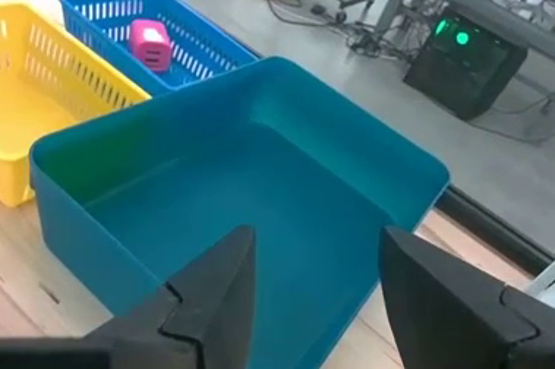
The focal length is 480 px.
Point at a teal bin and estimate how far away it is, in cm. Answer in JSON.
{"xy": [245, 189], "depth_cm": 38.4}
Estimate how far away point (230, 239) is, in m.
0.097
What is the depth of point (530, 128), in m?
2.958
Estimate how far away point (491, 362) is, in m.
0.062
